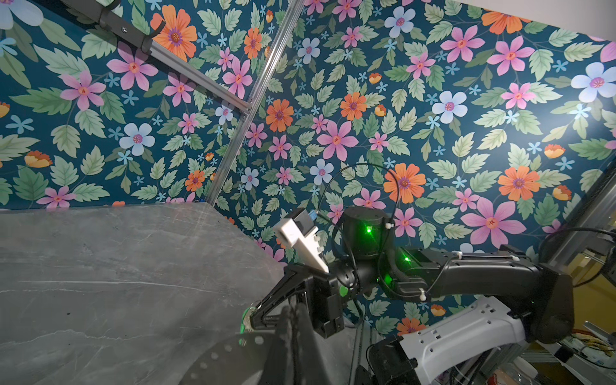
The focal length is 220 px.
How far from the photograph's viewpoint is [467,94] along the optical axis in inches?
24.33

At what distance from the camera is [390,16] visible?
2.262 ft

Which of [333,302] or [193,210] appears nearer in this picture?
[333,302]

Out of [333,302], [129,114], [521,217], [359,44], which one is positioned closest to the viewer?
[333,302]

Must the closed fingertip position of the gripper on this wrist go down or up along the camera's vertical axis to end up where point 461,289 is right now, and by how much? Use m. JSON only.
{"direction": "down", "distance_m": 0.080}

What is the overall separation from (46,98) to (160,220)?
33.9 cm

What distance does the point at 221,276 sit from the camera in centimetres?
55.9

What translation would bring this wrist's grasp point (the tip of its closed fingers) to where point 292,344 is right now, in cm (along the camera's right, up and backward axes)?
(0.0, 0.5, 2.4)

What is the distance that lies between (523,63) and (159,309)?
102.2 cm

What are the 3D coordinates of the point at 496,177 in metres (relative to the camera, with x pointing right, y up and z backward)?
(0.561, 0.045, -0.597)

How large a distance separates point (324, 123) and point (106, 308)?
724 mm

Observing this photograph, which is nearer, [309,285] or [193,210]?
[309,285]

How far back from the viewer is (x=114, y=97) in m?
0.50

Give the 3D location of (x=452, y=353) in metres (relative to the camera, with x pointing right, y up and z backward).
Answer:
(0.267, -0.251, -0.363)

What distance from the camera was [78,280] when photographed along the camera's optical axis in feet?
1.22

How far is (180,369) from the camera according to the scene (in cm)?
33.7

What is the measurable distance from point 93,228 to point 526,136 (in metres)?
1.10

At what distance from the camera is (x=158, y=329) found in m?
0.37

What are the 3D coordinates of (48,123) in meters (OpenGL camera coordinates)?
(-0.492, 0.134, -0.427)

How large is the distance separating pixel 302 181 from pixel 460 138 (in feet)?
1.65

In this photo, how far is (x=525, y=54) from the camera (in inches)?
22.42

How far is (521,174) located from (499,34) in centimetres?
36.1

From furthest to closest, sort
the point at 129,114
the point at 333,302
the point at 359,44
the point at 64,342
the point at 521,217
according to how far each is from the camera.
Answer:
the point at 359,44 → the point at 521,217 → the point at 129,114 → the point at 64,342 → the point at 333,302

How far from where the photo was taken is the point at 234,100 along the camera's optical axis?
0.76m

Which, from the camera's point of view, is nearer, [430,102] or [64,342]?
[64,342]

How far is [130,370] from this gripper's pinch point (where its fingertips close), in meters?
0.36

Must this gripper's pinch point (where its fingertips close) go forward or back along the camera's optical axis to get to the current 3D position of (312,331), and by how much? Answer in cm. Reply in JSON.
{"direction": "back", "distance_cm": 1.8}
